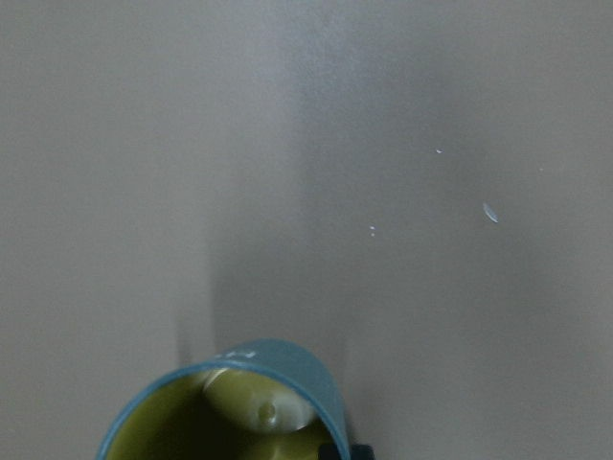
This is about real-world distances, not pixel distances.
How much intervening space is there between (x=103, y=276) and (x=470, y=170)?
0.809 ft

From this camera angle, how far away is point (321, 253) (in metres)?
0.28

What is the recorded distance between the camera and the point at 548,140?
0.889 feet

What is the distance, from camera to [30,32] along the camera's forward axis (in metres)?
0.33

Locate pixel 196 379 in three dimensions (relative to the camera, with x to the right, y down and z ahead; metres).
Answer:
(-0.058, 0.079, 0.232)

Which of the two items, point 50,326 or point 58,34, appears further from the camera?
point 58,34

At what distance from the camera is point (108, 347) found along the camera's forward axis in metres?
0.29

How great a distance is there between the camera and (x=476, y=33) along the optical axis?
28.6 cm

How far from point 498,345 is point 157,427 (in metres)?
0.19

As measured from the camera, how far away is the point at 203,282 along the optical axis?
0.28 metres

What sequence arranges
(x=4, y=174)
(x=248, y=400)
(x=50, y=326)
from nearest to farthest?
(x=248, y=400)
(x=50, y=326)
(x=4, y=174)

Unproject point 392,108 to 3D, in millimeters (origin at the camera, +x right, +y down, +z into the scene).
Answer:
(55, -77, 286)

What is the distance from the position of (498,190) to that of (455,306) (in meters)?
0.08

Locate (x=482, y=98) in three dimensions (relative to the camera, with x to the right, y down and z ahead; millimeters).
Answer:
(110, -82, 280)

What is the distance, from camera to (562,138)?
270 mm

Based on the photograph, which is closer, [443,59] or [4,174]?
[443,59]

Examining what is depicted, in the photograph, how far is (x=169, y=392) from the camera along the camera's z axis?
205 mm

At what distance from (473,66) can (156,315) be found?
0.26m

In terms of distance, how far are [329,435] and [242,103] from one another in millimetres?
212

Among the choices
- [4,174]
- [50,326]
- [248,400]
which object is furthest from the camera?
[4,174]

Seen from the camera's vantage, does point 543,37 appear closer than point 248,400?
No

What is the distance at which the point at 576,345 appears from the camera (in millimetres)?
253

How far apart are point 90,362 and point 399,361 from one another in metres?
0.20
